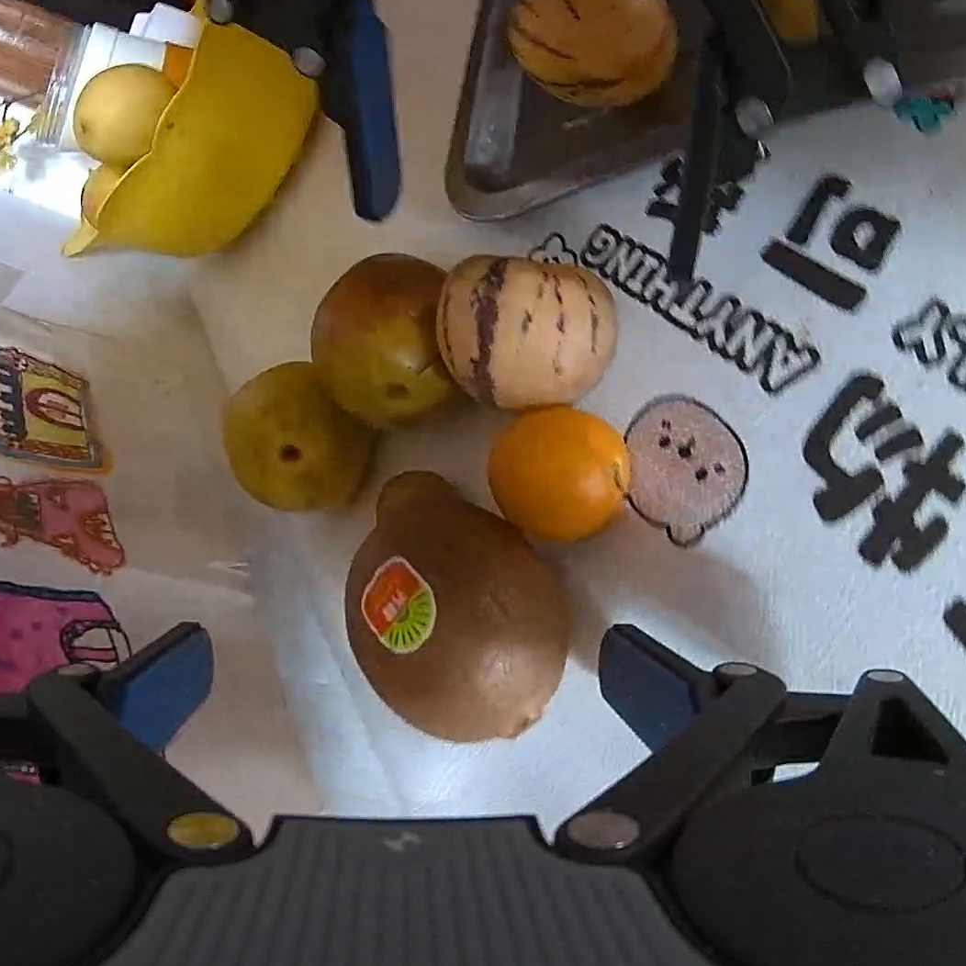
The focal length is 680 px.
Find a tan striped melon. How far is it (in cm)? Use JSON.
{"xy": [526, 334], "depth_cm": 15.5}
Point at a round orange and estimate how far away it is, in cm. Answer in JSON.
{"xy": [557, 466], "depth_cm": 15.5}
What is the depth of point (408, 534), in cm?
15.8
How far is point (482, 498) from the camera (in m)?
0.206
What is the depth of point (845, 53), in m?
0.086
